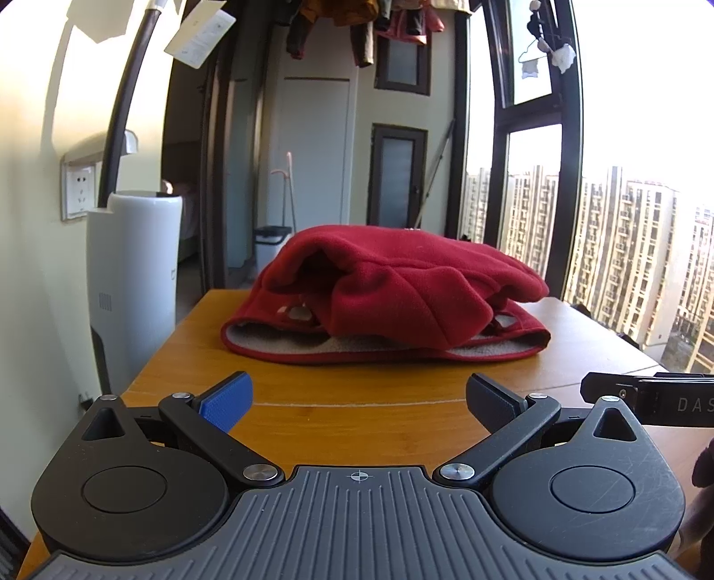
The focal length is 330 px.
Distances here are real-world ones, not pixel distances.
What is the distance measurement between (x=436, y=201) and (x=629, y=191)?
1.68 m

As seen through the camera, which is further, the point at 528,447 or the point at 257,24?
the point at 257,24

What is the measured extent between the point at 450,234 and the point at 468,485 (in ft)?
8.51

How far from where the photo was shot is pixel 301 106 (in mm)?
2132

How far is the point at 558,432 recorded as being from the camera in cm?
7.9

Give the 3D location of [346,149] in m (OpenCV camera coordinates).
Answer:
(-0.058, -1.053, 2.279)

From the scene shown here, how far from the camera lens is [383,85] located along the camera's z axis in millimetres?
2152

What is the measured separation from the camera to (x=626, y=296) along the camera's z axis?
0.93 m

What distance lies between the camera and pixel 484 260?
32.1cm

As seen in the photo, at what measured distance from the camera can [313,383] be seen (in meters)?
0.27

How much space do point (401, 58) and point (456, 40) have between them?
0.51 metres

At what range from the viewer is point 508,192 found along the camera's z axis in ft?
5.71

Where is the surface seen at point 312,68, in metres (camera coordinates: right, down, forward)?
(-0.315, -1.656, 2.038)

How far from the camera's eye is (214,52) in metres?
1.19

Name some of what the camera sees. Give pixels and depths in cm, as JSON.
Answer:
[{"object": "wooden table", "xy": [357, 414], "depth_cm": 23.2}, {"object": "red fleece garment", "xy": [393, 290], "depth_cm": 27.8}, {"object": "white cylindrical appliance", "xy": [130, 276], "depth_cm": 33.6}]

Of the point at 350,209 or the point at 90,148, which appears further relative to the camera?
the point at 350,209

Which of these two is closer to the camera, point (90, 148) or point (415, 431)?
point (415, 431)

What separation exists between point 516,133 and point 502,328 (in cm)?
176.1
